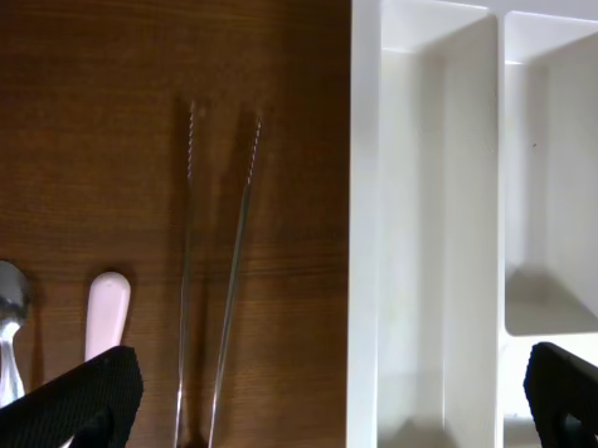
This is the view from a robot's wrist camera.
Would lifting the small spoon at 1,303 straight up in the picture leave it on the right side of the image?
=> No.
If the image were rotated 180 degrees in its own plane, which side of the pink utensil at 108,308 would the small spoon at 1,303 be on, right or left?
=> Right.
